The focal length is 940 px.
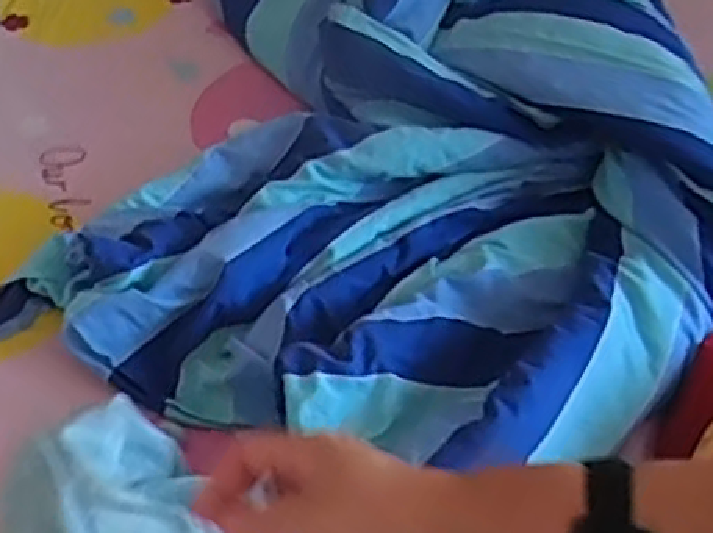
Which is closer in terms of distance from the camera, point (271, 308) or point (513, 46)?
point (271, 308)

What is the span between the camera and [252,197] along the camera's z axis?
45.37 inches

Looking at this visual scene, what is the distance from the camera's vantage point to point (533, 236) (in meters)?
1.138

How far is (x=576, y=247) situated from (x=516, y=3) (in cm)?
36.8

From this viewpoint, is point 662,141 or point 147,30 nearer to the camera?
point 662,141

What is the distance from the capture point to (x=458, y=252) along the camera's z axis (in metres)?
1.129

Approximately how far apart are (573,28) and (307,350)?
0.584 meters

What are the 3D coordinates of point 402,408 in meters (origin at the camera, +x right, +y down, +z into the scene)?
(0.045, 0.139, 0.924)

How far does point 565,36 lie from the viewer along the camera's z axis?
1.208 metres

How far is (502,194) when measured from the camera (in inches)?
46.53

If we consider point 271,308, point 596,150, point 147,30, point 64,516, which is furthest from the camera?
point 147,30

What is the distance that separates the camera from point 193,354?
104.0cm

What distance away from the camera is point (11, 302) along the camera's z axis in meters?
1.085

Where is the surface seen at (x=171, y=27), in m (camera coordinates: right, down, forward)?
(-0.300, -0.386, 1.516)

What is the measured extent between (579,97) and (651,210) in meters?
0.163

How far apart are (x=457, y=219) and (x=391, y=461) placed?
70.0 centimetres

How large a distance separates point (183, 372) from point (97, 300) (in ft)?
0.405

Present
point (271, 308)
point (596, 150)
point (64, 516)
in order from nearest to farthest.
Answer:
point (64, 516) < point (271, 308) < point (596, 150)

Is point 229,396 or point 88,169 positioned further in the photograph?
point 88,169

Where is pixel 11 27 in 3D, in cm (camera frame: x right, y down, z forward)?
(-56.1, -38.9, 151.8)

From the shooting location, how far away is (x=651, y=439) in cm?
102.0

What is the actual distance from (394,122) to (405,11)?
201 mm

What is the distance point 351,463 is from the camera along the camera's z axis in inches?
18.56
